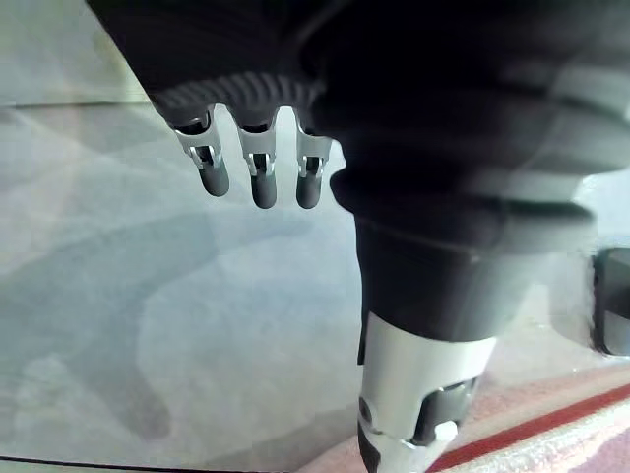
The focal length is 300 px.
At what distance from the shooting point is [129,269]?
0.140 m

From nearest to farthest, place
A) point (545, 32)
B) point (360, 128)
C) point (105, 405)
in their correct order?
point (545, 32)
point (360, 128)
point (105, 405)

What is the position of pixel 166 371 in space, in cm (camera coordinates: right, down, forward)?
(-6.9, 5.5, 13.1)

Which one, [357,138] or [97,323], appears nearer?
[357,138]

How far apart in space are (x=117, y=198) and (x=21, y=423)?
10.2 centimetres

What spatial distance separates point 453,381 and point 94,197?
17.2cm

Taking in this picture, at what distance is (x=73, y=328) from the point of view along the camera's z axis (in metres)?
0.130

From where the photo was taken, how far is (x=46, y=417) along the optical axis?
12.1 cm

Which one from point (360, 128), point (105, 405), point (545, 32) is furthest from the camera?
point (105, 405)

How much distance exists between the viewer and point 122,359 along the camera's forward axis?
5.10 inches

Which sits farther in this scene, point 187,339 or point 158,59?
point 187,339

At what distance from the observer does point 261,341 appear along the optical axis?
14.0cm

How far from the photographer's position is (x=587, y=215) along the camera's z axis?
52 millimetres

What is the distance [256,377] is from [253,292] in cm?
3.9

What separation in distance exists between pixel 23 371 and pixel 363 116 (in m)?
0.166

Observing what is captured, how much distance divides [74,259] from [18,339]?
0.125 feet

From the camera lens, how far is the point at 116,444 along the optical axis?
12.3cm

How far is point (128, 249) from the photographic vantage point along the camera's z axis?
0.142 metres

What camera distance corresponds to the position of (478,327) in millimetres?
57

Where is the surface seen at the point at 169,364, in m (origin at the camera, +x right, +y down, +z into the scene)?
(-0.068, 0.052, 0.132)

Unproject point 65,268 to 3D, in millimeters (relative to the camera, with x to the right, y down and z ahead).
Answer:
(-117, 10, 136)

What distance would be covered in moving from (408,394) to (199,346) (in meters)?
0.105

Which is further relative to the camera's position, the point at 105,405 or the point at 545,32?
the point at 105,405
